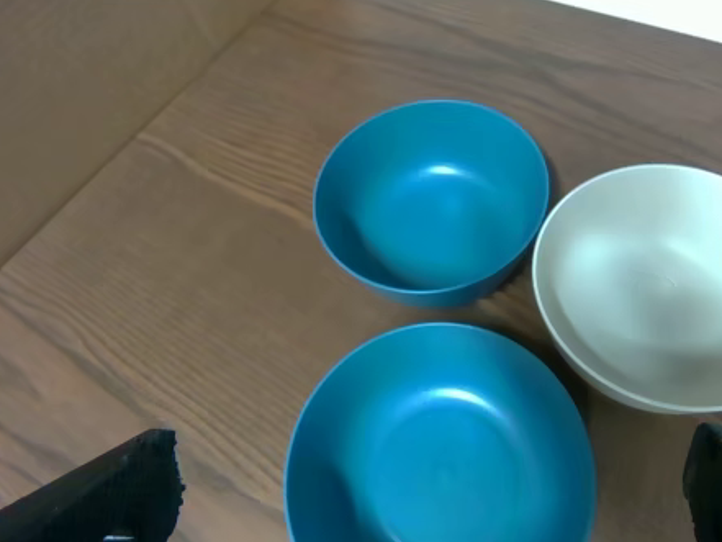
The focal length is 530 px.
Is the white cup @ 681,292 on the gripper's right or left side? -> right
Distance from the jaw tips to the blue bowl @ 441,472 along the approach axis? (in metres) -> 0.176 metres
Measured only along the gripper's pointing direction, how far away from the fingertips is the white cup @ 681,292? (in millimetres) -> 266 millimetres
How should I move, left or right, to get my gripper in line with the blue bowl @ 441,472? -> right
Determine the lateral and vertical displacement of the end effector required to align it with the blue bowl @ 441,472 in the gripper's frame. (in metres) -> 0.013 metres right; 0.194 metres down
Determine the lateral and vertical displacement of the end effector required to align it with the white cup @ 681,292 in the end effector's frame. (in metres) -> 0.188 metres right; 0.112 metres down
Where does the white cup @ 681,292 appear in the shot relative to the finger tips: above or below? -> above
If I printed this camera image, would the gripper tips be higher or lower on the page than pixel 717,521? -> higher
